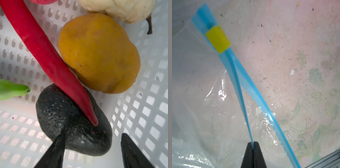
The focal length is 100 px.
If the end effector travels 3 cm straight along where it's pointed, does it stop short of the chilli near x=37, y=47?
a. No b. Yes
b. Yes
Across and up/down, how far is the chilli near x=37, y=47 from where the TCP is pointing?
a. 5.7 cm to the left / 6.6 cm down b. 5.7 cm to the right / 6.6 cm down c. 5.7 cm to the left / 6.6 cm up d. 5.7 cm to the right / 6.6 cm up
c. 5.7 cm to the left / 6.6 cm up
